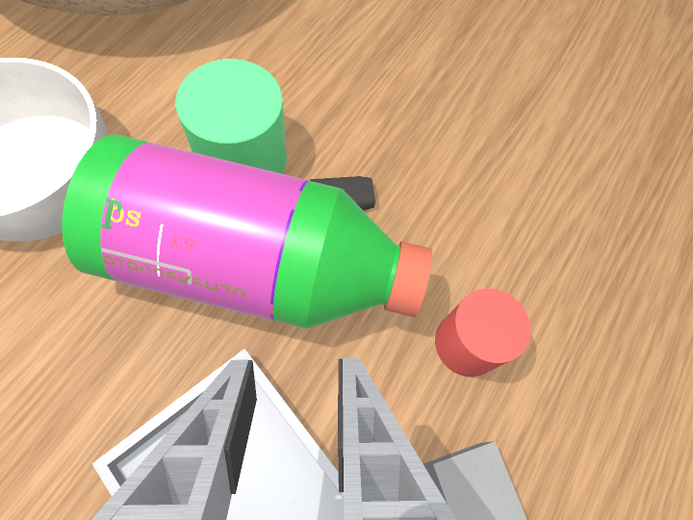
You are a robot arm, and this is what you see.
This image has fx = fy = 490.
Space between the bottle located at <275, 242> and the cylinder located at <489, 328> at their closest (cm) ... 1.5
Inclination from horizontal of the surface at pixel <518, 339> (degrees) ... 0
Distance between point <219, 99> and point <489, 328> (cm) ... 15.1
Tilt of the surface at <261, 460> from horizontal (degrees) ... 0
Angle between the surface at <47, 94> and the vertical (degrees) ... 10
